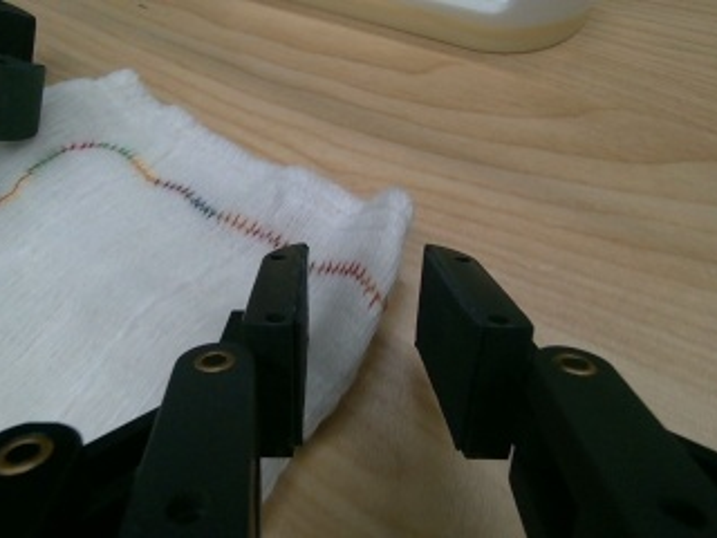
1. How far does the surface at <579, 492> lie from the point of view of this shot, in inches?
2.2
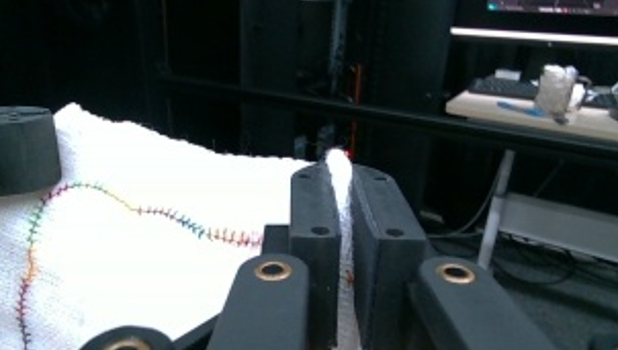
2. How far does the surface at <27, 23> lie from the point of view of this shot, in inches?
45.2
